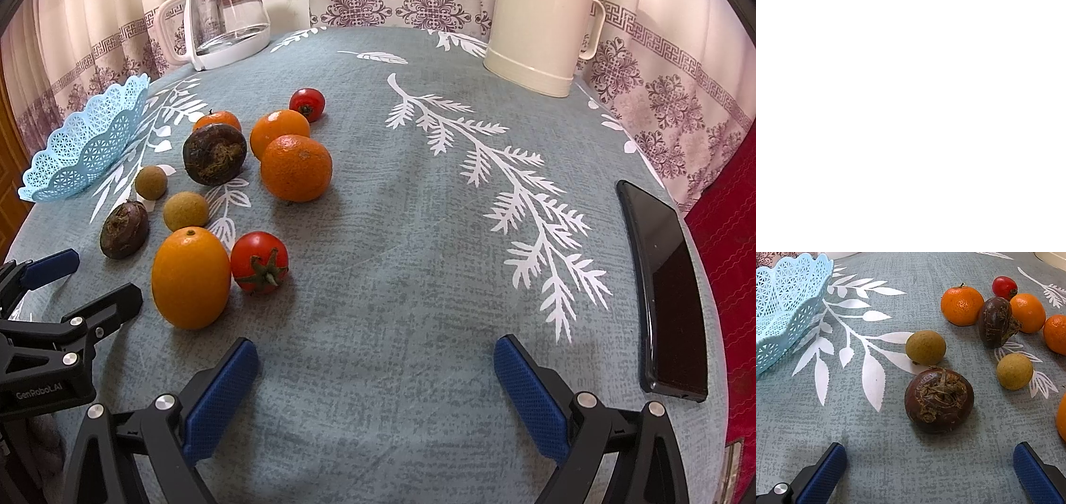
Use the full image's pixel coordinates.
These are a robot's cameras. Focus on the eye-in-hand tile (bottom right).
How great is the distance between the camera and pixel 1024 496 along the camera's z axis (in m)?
0.085

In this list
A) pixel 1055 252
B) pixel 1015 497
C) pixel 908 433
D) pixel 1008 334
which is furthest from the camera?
pixel 1055 252

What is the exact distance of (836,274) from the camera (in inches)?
10.95

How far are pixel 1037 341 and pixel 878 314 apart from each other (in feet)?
0.511

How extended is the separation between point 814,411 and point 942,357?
0.327ft

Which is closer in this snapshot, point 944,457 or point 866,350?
point 944,457

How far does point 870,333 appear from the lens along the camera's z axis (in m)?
0.179

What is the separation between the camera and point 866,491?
0.097m

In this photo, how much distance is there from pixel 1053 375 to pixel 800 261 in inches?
12.22

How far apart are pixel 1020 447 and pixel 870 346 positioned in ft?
0.440

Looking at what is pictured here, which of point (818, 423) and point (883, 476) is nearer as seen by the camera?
point (883, 476)

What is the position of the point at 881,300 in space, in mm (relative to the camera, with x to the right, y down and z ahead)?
(-33, -84, 214)

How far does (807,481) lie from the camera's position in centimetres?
7.2

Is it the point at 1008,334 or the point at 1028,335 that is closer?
the point at 1008,334

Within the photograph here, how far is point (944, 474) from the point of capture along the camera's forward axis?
10.0 centimetres

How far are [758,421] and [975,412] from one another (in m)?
0.163

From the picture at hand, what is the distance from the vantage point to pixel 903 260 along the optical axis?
28.8cm

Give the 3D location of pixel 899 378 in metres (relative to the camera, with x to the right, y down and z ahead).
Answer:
(-0.008, 0.001, 0.146)

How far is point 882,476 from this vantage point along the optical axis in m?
0.102

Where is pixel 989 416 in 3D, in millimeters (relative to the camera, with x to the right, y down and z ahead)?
(49, 24, 122)

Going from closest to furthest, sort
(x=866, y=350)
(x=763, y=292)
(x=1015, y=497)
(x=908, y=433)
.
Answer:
1. (x=1015, y=497)
2. (x=908, y=433)
3. (x=866, y=350)
4. (x=763, y=292)

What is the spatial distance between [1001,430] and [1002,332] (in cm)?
7.2

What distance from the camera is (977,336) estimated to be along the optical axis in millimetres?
170
